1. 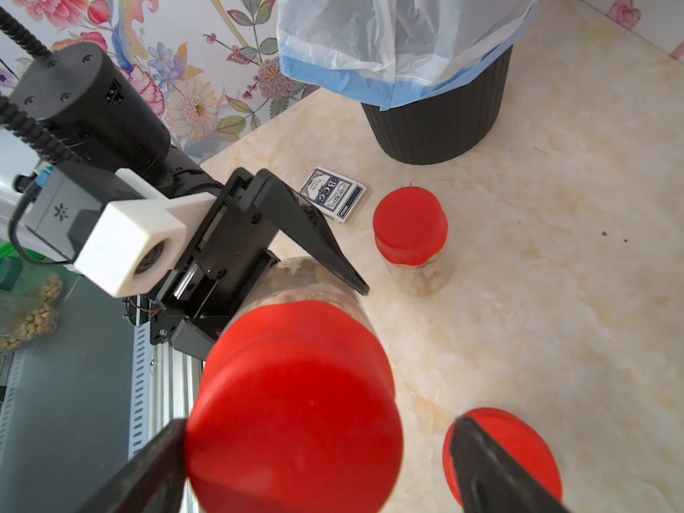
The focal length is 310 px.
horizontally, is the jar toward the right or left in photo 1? left
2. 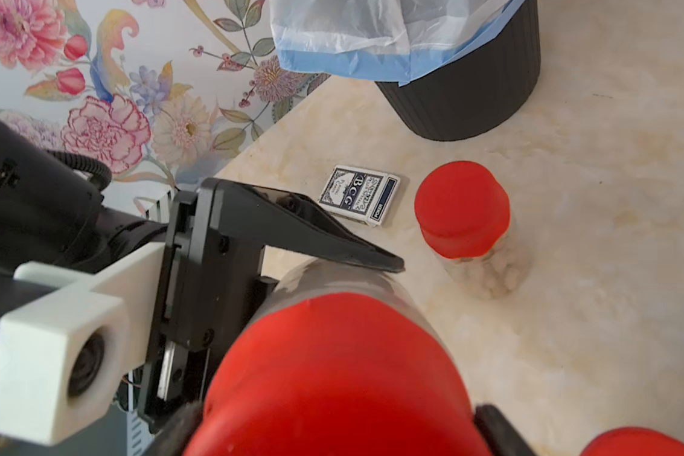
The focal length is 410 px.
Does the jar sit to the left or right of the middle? right
